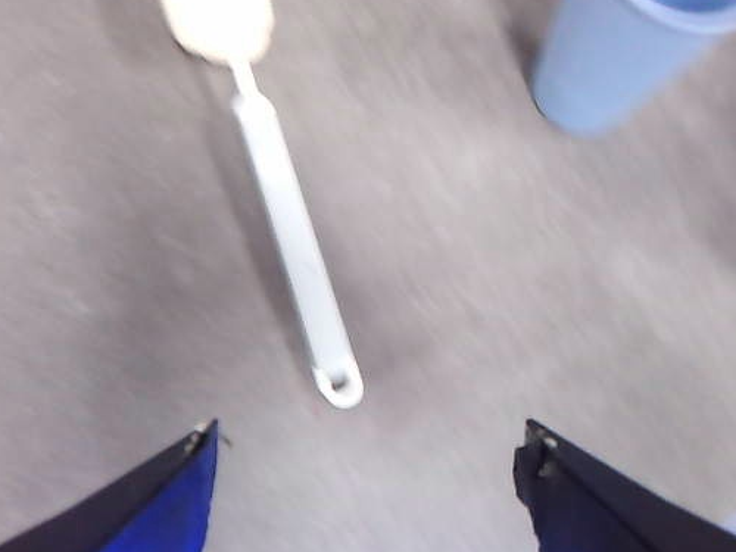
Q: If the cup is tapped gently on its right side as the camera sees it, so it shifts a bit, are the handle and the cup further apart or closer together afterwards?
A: Closer together
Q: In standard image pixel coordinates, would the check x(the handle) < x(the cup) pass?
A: Yes
